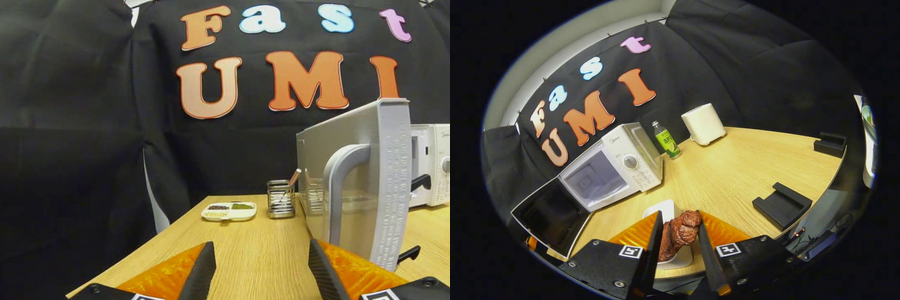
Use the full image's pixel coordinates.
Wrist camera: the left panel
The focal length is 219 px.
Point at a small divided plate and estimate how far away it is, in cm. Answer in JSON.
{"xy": [228, 211], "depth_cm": 62.8}
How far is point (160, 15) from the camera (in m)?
0.992
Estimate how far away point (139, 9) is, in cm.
100.0
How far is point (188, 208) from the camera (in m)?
1.075
